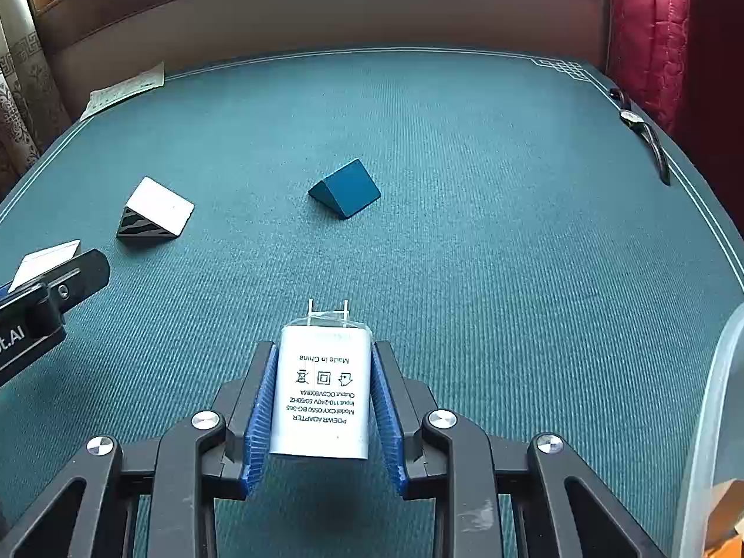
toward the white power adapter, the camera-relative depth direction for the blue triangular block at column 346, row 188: closer
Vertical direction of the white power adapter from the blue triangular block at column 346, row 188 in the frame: down
